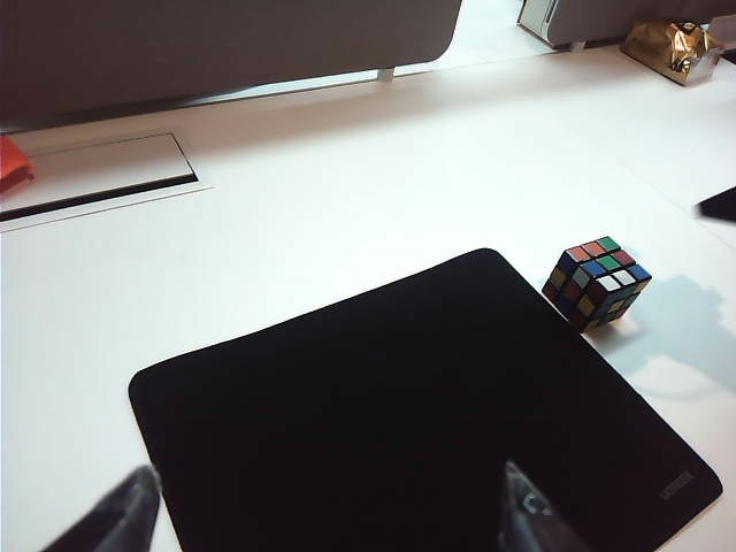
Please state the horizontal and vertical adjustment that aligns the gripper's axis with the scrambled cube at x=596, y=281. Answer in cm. To center the scrambled cube at x=596, y=281 on the tool axis, the gripper moves 19.4 cm right and 14.2 cm down.
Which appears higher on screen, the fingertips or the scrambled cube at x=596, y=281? The scrambled cube at x=596, y=281 is higher in the picture.
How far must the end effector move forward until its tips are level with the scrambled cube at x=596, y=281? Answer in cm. About 33.1 cm.
